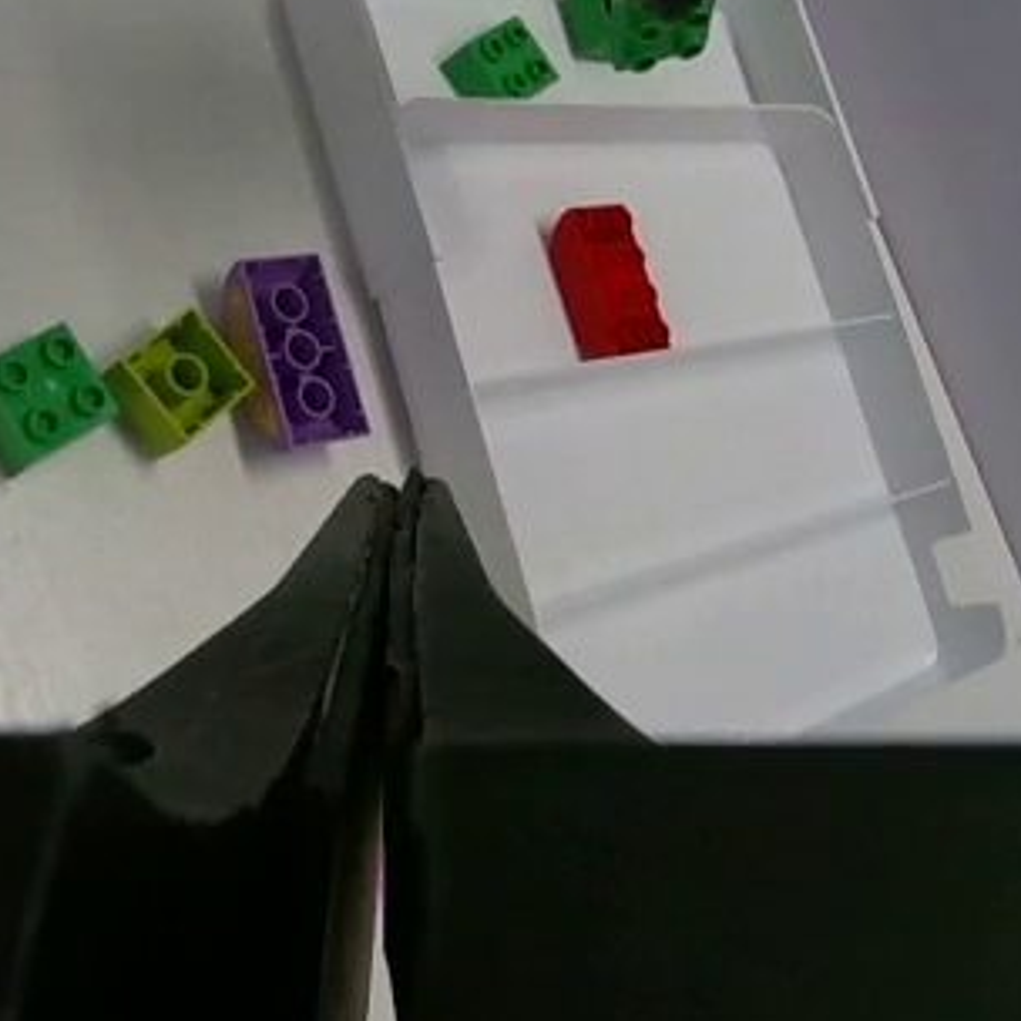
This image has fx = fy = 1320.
A tight bounding box around the red lego at pixel 599,260 must grow to also include the purple lego at pixel 277,307. Which side edge has to be pushed outward, the left or right one?
a: right b: left
Answer:
b
Held up as a printed transparency and seen from its printed side, which side of the purple lego at pixel 277,307 would the red lego at pixel 599,260 be on, right or left?
a: left b: right
Answer:
b
Taking max over x of the image's centre point and the white tray at pixel 710,512, which would be picked, the object or the centre?
a: the object b: the centre
Answer:
a
Suppose a sheet of paper hides the photo's left half. Would most of the white tray at pixel 710,512 be hidden?
a: yes b: no
Answer:
b
